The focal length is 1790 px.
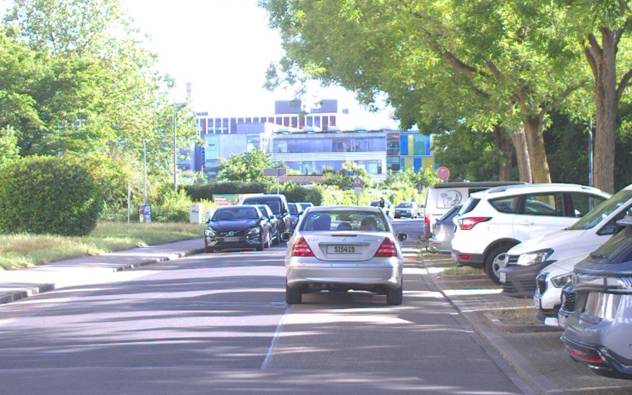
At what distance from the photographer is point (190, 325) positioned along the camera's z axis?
2316 cm

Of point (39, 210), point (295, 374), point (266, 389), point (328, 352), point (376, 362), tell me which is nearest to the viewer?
point (266, 389)

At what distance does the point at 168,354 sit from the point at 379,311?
7.50m

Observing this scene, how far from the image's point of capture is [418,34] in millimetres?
43250

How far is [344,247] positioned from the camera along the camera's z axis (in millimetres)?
24467

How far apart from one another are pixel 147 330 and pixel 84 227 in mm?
35928

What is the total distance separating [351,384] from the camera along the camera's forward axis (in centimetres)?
1563

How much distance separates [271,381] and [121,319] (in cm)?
893

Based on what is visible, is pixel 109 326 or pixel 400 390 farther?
pixel 109 326

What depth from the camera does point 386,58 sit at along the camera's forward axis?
49.6m

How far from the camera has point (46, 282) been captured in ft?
119

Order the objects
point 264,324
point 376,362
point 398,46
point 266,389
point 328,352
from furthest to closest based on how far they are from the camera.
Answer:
point 398,46 > point 264,324 > point 328,352 > point 376,362 > point 266,389

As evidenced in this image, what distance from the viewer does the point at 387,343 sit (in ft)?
66.6

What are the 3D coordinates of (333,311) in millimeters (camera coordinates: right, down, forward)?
(254, 1640, 25723)

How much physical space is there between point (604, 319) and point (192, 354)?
20.9 ft

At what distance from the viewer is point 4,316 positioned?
89.1 feet

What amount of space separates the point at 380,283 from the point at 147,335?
13.5 ft

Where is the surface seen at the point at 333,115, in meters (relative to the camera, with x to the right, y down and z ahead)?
(0.56, -2.56, 56.44)

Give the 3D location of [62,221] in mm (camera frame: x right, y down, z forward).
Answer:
(-8179, 779, 57523)

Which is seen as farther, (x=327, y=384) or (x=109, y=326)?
(x=109, y=326)

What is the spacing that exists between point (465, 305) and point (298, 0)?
6811mm

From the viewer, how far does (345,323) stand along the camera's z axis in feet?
77.3

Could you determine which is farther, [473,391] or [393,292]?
[393,292]
